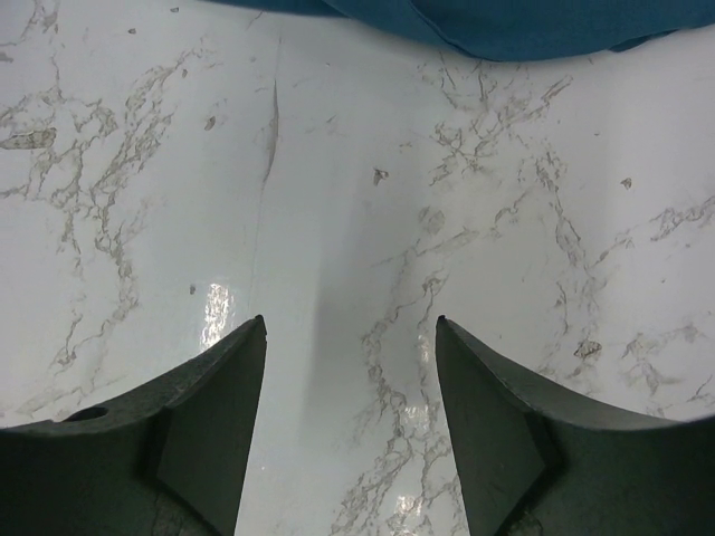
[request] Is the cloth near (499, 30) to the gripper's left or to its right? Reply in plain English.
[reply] Right, as far as I can tell.
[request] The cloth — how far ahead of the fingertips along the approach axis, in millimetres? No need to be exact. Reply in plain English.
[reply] 135 mm from the fingertips.
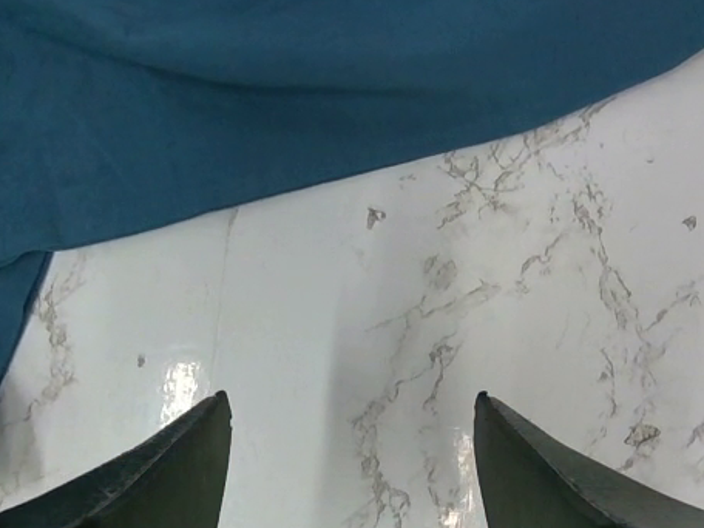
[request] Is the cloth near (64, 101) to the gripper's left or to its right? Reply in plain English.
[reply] Left, as far as I can tell.
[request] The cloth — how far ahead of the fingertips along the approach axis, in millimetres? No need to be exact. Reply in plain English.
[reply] 136 mm from the fingertips.
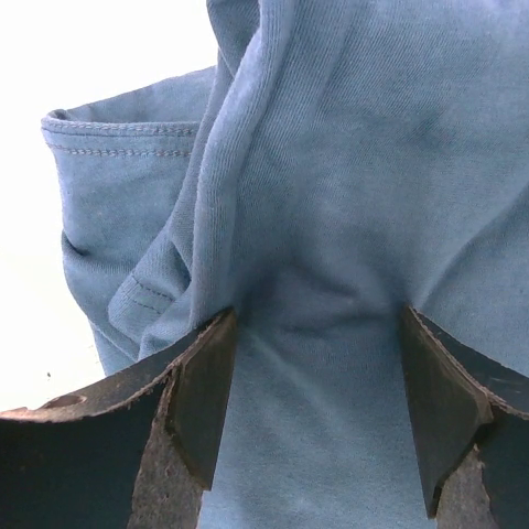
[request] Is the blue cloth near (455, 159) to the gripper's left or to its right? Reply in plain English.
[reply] Right, as far as I can tell.
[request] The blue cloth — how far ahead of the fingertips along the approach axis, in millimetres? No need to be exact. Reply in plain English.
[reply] 27 mm from the fingertips.
